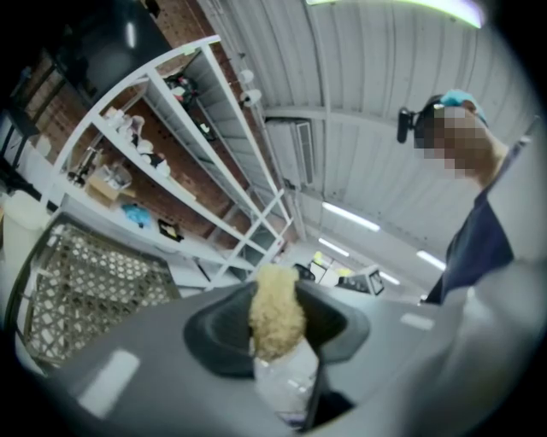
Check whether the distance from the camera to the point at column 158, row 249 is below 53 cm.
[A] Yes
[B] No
[B] No
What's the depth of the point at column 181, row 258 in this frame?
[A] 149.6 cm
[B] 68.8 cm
[A] 149.6 cm
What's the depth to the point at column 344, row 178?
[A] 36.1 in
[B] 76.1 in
[B] 76.1 in
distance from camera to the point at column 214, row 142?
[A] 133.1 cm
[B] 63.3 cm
[A] 133.1 cm
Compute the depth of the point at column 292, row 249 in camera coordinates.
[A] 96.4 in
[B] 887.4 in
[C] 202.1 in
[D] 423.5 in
[C] 202.1 in
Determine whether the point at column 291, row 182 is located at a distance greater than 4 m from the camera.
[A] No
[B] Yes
[A] No
